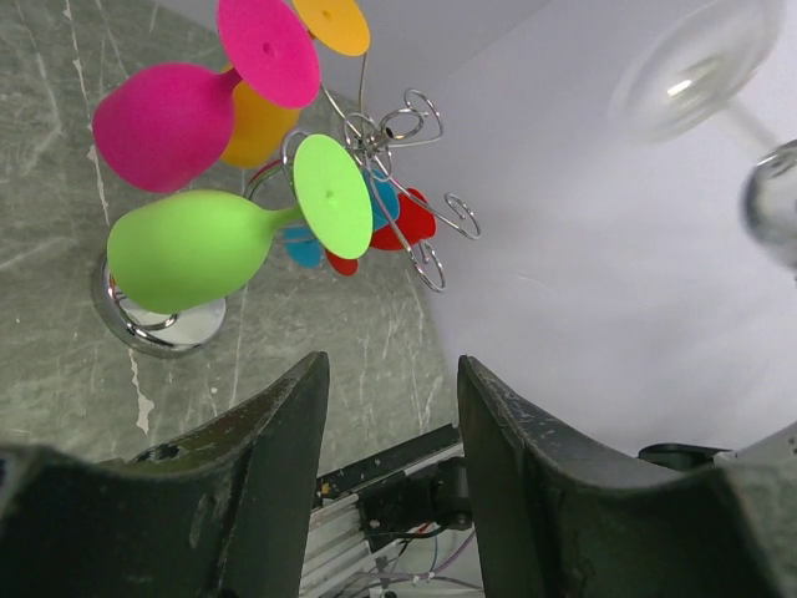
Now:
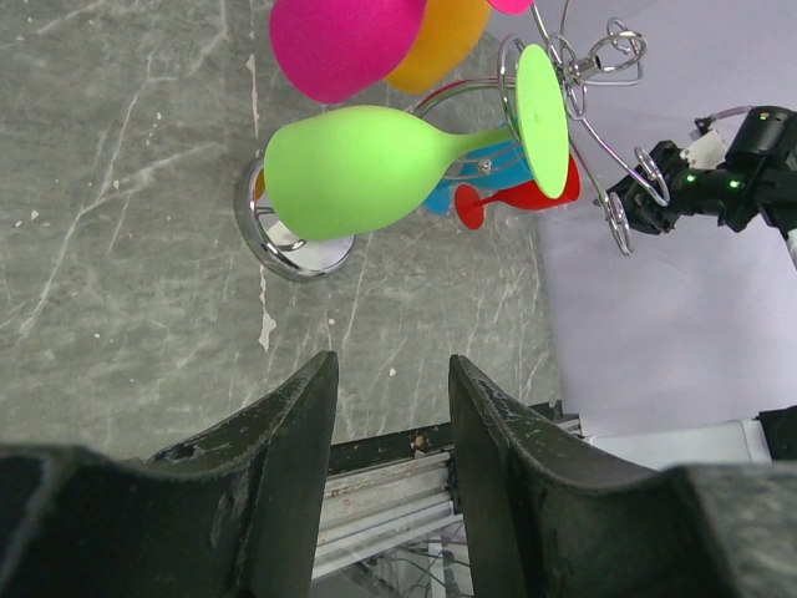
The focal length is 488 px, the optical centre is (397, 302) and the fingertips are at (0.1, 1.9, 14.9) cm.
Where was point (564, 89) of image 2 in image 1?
[366, 158]
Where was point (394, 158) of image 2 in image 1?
[220, 236]
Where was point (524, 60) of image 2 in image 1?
[303, 149]
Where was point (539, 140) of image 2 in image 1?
[330, 213]
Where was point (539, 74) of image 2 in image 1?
[327, 155]
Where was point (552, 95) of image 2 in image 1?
[346, 170]
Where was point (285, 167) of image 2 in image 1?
[127, 254]
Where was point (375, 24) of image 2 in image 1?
[188, 123]
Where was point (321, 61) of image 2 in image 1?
[146, 157]
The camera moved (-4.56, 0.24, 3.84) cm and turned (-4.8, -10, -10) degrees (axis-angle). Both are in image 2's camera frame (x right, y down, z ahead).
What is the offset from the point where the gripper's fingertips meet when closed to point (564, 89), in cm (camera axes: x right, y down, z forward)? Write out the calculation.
Same point in image 1: (366, 158)
Lens distortion: small
Corrected for the turn = (366, 158) rotated by (4.8, 10, 10) degrees = (482, 115)
Parallax in x = 482 - 564 = -82 px
Pixels from centre = 482 - 397 = 85 px
Depth = (focal length × move right - pixels from centre × move ahead) / parallax = (488 × (-4.56) - 85 × 3.84) / (-82) = (-2225.28 - 326.4) / (-82) = -2551.68 / (-82) = 31.1 cm
Right of the camera ≈ 10.8 cm
Down from the camera ≈ -13.8 cm
Offset = (right, down, depth) - fingertips = (10.8, -13.8, 31.1) - (0.1, 1.9, 14.9) = (10.7, -15.7, 16.2) cm
Would closing now pinch that exact spot? no
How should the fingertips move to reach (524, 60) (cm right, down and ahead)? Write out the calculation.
Same point in image 1: (303, 149)
Lens distortion: small
Corrected for the turn = (303, 149) rotated by (4.8, 10, 10) degrees = (419, 98)
Parallax in x = 419 - 524 = -105 px
Pixels from centre = 419 - 397 = 22 px
Depth = (focal length × move right - pixels from centre × move ahead) / parallax = (488 × (-4.56) - 22 × 3.84) / (-105) = (-2225.28 - 84.48) / (-105) = -2309.76 / (-105) = 22.0 cm
Right of the camera = (x - centre x) × depth / focal length = (524 - 397) × 22.0 / 488 = 5.7 cm
Down from the camera = (y - centre y) × depth / focal length = (60 - 302) × 22.0 / 488 = -10.9 cm
Offset = (right, down, depth) - fingertips = (5.7, -10.9, 22.0) - (0.1, 1.9, 14.9) = (5.6, -12.8, 7.1) cm
Would closing now pinch that exact spot? no
